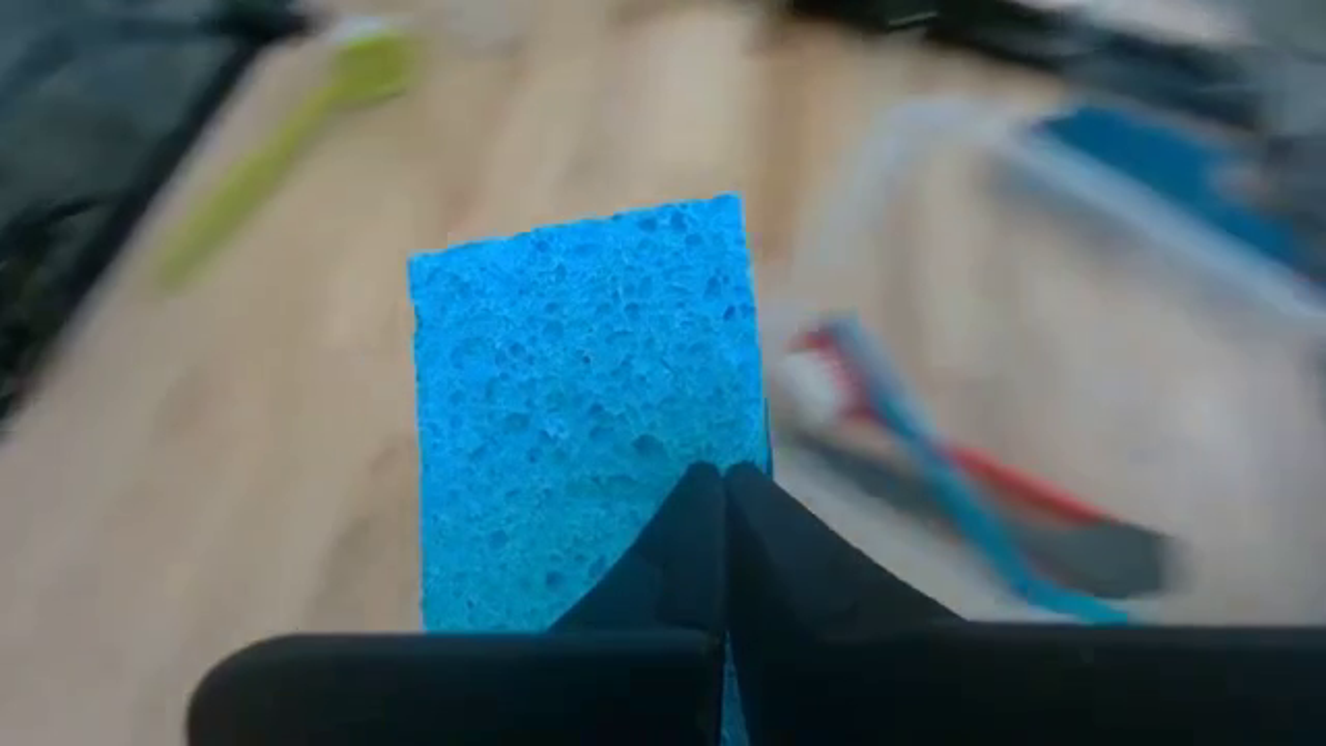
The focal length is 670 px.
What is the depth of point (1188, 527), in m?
0.365
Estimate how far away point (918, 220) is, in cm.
43.9
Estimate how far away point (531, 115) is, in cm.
42.2
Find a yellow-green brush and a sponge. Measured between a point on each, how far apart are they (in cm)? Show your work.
Yellow-green brush: at (376, 63), depth ≈ 38.8 cm
Sponge: at (587, 349), depth ≈ 11.5 cm
Gap in the image plane ≈ 23.5 cm
Depth gap = 38.8 - 11.5 = 27.3 cm
Distance = sqrt(gap in the image plane^2 + depth gap^2) = sqrt(23.5^2 + 27.3^2) = 36.0 cm
